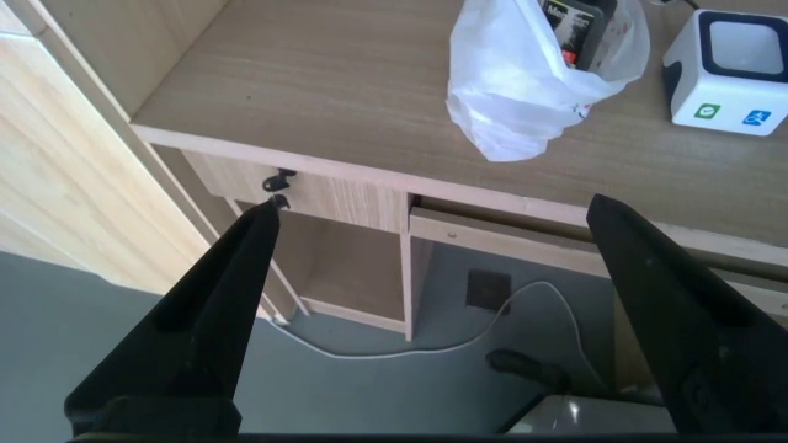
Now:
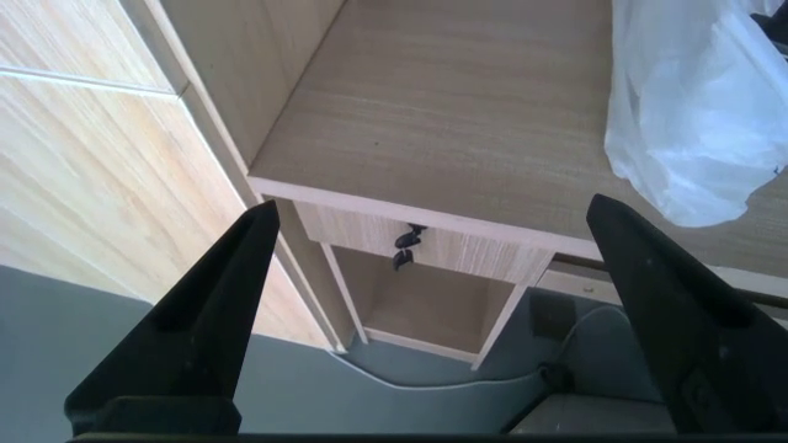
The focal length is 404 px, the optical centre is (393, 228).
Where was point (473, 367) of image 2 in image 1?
[407, 337]
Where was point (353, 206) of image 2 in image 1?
[221, 149]
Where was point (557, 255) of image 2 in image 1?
[416, 199]
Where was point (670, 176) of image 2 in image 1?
[470, 112]
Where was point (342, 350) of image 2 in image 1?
[283, 320]
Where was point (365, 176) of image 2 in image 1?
[232, 123]
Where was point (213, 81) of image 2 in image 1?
[76, 30]
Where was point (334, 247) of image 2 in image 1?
[238, 202]
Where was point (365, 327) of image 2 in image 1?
[301, 297]
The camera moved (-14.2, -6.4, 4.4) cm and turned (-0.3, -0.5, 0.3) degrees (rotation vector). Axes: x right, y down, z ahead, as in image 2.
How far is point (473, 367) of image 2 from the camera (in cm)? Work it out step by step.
In image 1: (407, 337)
Lens distortion: small
With the camera's turn undone = (407, 337) rotated by (0.3, 0.5, -0.3) degrees = (411, 335)
Disparity in x = 411 − 473 = -62 px
Pixels from centre = 411 − 393 = 18 px
Depth = (focal length × move right − pixels from centre × move ahead) / disparity = (404 × (-14.2) − 18 × 4.4) / (-62) = (-5736.8 − 79.2) / (-62) = -5816 / (-62) = 93.8 cm
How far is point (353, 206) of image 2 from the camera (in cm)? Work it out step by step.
In image 1: (221, 149)
Lens distortion: small
With the camera's turn undone = (221, 149) rotated by (0.3, 0.5, -0.3) degrees = (225, 148)
Disparity in x = 225 − 353 = -128 px
Pixels from centre = 225 − 393 = -168 px
Depth = (focal length × move right − pixels from centre × move ahead) / disparity = (404 × (-14.2) − (-168) × 4.4) / (-128) = (-5736.8 − (-739.2)) / (-128) = -4997.6 / (-128) = 39.0 cm
